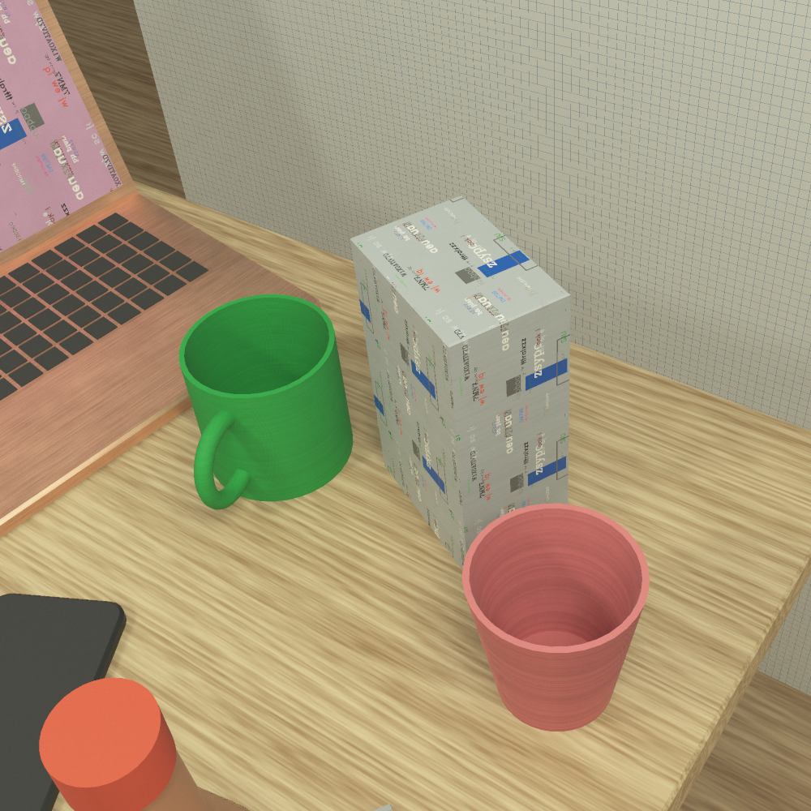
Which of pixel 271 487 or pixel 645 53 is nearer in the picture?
pixel 271 487

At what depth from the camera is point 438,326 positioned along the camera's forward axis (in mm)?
489

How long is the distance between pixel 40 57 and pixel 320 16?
35.6cm

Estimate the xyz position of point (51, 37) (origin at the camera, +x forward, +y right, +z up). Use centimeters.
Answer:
(79.9, -24.7, 25.7)

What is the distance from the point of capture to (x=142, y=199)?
853 mm

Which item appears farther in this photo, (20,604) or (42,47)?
(42,47)

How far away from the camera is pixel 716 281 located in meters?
0.998

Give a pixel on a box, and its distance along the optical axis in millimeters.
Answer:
[465, 368], 493 millimeters

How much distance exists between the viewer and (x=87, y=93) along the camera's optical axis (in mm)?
824

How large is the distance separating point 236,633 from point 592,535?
0.190m

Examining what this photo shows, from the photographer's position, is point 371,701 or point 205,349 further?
point 205,349

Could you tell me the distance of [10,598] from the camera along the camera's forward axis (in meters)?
0.598

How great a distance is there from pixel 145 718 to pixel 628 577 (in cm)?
27.2

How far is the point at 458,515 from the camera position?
0.562 meters

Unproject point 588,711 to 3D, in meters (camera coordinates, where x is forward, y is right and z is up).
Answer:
(0.513, 0.082, -0.137)

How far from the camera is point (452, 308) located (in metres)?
0.497

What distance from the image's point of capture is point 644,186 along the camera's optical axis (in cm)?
98.0

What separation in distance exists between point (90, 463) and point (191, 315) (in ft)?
0.437
